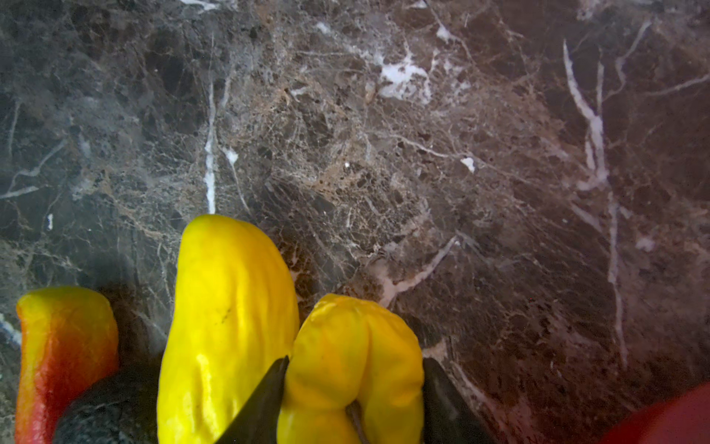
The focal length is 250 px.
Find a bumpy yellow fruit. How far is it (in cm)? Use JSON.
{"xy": [356, 358], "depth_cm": 8.2}
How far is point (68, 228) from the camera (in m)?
0.155
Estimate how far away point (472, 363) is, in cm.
13.4
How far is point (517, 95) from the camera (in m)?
0.142
